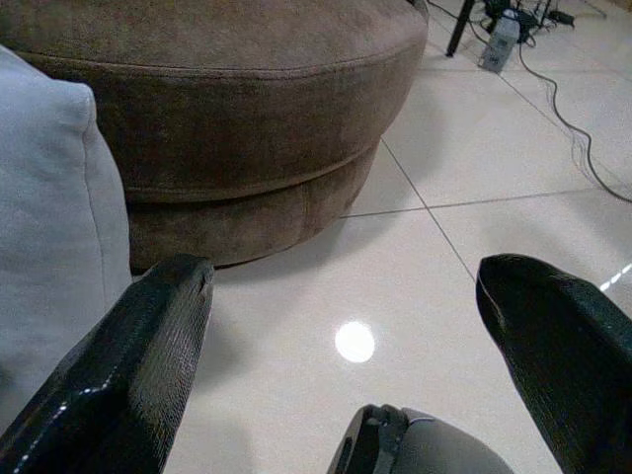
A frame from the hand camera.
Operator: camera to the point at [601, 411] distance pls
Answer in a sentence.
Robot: The image puts the point at [601, 411] at a depth of 63 mm.
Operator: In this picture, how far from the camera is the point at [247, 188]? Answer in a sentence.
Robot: The distance between the camera and the point at [247, 188] comes out to 464 mm.
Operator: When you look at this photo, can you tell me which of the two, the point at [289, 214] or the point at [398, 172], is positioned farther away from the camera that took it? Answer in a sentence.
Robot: Between the point at [289, 214] and the point at [398, 172], the object deeper in the scene is the point at [398, 172].
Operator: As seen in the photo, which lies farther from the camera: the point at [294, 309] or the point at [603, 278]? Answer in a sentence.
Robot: Seen from the camera, of the point at [294, 309] and the point at [603, 278] the further one is the point at [603, 278].
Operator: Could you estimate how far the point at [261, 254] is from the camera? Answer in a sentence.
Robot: Measured from the camera, the point at [261, 254] is 608 mm away.
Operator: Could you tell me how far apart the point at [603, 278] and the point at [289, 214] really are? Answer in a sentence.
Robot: The 3D distance between the point at [603, 278] and the point at [289, 214] comes to 634 mm.
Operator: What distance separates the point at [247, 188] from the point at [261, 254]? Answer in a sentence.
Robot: The segment joining the point at [247, 188] and the point at [261, 254] has a length of 167 mm.
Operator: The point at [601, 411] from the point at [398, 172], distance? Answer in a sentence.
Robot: As the crow flies, the point at [601, 411] to the point at [398, 172] is 854 mm.
